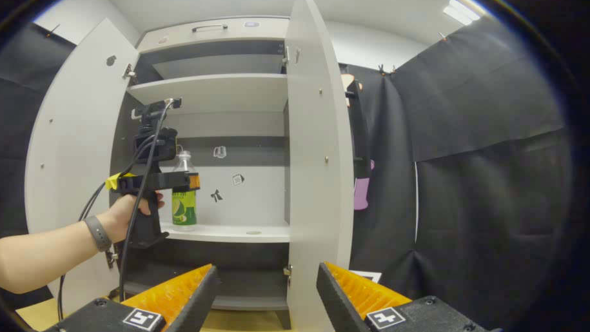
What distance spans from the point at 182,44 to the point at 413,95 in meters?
1.173

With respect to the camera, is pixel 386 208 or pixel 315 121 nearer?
pixel 315 121

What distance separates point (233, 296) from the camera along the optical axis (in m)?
0.448

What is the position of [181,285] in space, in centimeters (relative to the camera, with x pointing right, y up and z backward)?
(-6.6, -8.2, -9.0)

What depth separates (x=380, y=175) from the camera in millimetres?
1028

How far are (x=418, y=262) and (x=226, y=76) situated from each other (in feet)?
4.214

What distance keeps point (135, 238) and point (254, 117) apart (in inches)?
24.22

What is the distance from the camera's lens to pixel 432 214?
2.858 feet

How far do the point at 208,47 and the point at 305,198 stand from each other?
58.0 centimetres

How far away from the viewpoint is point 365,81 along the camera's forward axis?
1170 millimetres

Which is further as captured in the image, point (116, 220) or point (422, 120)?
point (422, 120)

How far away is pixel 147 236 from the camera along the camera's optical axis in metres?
0.238

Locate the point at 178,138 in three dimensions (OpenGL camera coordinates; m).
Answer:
(-0.425, 0.128, -0.676)

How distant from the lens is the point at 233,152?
0.711 metres

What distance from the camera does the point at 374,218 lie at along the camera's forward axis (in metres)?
0.990

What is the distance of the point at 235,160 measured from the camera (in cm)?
71.0

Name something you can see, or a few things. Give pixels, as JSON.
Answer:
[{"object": "shelf", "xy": [236, 232]}]

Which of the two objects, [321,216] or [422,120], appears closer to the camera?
[321,216]
